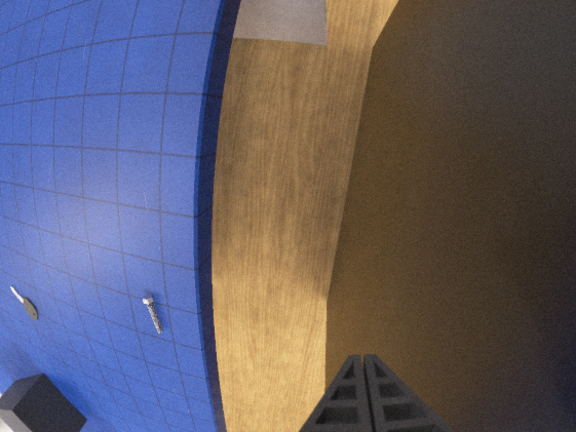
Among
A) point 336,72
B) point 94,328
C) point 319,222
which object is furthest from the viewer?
point 319,222

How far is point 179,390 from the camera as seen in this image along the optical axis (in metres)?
0.24

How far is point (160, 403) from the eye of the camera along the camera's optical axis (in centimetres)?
25.1

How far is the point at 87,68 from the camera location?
159 millimetres

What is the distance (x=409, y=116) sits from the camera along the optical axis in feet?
1.03

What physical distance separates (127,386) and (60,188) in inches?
8.22

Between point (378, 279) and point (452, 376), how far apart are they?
22.5 cm

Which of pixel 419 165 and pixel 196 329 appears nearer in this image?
pixel 196 329

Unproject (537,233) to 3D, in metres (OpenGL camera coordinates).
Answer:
(0.097, -0.006, -0.087)

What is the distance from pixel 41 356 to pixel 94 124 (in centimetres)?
34.2

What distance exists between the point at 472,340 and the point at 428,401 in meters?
0.06

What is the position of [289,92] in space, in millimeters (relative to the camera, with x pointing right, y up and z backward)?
(-6, 413, -940)

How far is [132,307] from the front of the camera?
0.691 feet

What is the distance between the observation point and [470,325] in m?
0.12

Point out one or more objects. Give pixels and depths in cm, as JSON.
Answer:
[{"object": "key", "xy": [27, 305], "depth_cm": 24.2}, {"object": "bolt", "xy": [152, 311], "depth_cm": 20.1}]

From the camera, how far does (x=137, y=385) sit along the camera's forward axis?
0.810ft

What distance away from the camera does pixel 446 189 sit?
0.19 meters

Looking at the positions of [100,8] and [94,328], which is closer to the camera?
[100,8]
